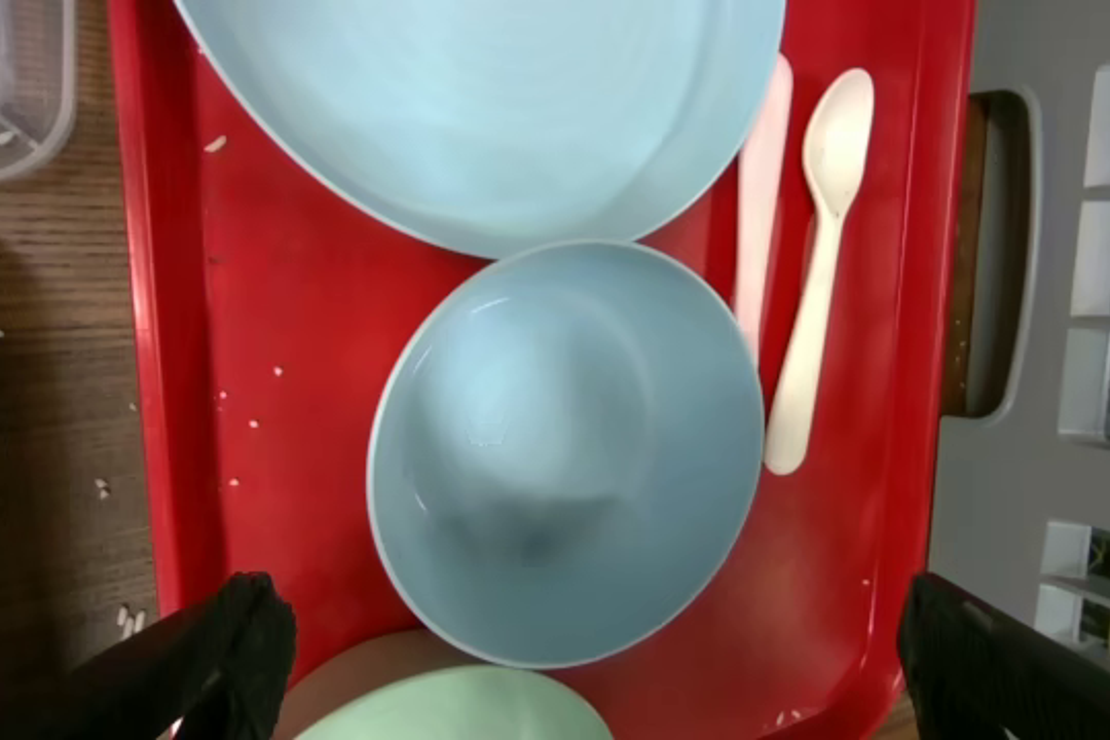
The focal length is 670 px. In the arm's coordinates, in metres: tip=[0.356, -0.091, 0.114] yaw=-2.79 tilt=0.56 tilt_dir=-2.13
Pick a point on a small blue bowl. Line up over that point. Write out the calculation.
Small blue bowl: pixel (570, 422)
Where the gripper would land: (427, 449)
Offset right in the picture ≈ 0.050 m
Offset up in the picture ≈ 0.002 m
Picture right, in the arm's axes = (cos(yaw), sin(yaw)) = (cos(-2.79), sin(-2.79)) = (-0.939, -0.344)
Picture up, in the arm's axes = (-sin(yaw), cos(yaw)) = (0.344, -0.939)
Move = offset right * picture right + offset up * picture up = 0.050 * (-0.939, -0.344) + 0.002 * (0.344, -0.939) = (-0.046, -0.019) m
Target = tip + move = (0.356, -0.091) + (-0.046, -0.019) = (0.310, -0.110) m
Distance to move = sqrt((-0.046)^2 + (-0.019)^2) = 0.050 m
Lined up before the move (within 0.02 m)? 0.050 >= 0.02, so no
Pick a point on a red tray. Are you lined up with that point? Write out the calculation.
Red tray: pixel (282, 284)
Where the gripper would land: (427, 449)
Offset right in the picture ≈ -0.035 m
Offset up in the picture ≈ 0.046 m
Picture right, in the arm's axes = (cos(yaw), sin(yaw)) = (cos(-2.79), sin(-2.79)) = (-0.939, -0.344)
Picture up, in the arm's axes = (-sin(yaw), cos(yaw)) = (0.344, -0.939)
Move = offset right * picture right + offset up * picture up = -0.035 * (-0.939, -0.344) + 0.046 * (0.344, -0.939) = (0.049, -0.031) m
Target = tip + move = (0.356, -0.091) + (0.049, -0.031) = (0.405, -0.122) m
Distance to move = sqrt(0.049^2 + (-0.031)^2) = 0.058 m
Lined up (within 0.02 m)? 0.058 >= 0.02, so no
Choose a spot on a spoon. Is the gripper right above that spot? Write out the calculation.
Spoon: pixel (835, 142)
Where the gripper would land: (427, 449)
Offset right in the picture ≈ 0.159 m
Offset up in the picture ≈ 0.103 m
Picture right, in the arm's axes = (cos(yaw), sin(yaw)) = (cos(-2.79), sin(-2.79)) = (-0.939, -0.344)
Picture up, in the arm's axes = (-sin(yaw), cos(yaw)) = (0.344, -0.939)
Move = offset right * picture right + offset up * picture up = 0.159 * (-0.939, -0.344) + 0.103 * (0.344, -0.939) = (-0.114, -0.151) m
Target = tip + move = (0.356, -0.091) + (-0.114, -0.151) = (0.242, -0.242) m
Distance to move = sqrt((-0.114)^2 + (-0.151)^2) = 0.189 m
Lined up (within 0.02 m)? 0.189 >= 0.02, so no
